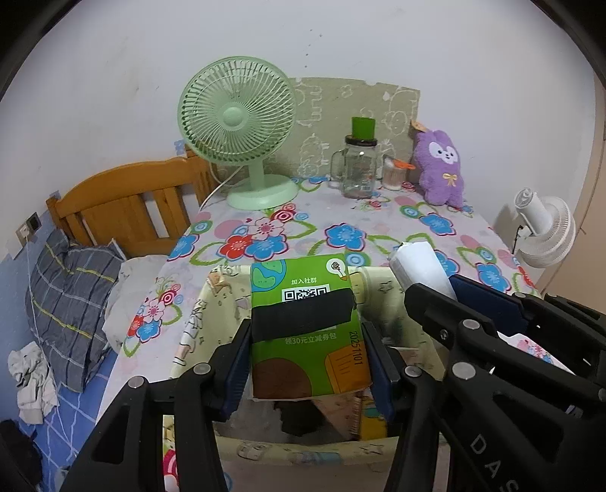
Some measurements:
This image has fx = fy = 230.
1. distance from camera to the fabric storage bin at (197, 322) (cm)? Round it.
16 centimetres
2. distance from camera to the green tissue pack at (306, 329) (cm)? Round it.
10 centimetres
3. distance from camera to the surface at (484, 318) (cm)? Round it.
7 centimetres
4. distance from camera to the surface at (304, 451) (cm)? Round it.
10 centimetres
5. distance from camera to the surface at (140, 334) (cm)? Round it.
25 centimetres
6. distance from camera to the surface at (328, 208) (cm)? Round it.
48 centimetres
